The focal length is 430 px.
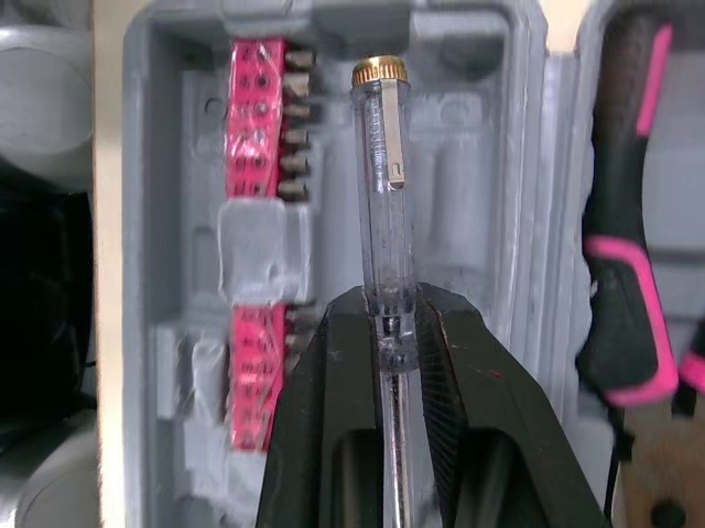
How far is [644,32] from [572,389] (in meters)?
0.092

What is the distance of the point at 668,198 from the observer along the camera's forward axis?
0.369ft

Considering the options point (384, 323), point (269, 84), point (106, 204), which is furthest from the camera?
point (106, 204)

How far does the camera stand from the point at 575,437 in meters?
0.114

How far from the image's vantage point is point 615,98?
10.7 centimetres

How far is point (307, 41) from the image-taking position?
124mm

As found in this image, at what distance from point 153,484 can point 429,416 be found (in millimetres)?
115

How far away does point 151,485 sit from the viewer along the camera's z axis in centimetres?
14.4

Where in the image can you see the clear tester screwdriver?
(378, 187)

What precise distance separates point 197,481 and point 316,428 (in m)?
0.105

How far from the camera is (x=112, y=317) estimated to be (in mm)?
153

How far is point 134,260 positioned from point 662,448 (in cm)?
15.7

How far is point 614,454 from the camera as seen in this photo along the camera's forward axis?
11.1 centimetres

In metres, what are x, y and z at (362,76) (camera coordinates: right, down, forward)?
(0.001, -0.043, 0.099)

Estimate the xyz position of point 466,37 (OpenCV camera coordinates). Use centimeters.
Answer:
(2.8, -5.8, 11.0)

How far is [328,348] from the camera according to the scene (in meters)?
0.072

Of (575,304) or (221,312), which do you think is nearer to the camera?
(575,304)

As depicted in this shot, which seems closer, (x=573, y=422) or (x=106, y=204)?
(x=573, y=422)
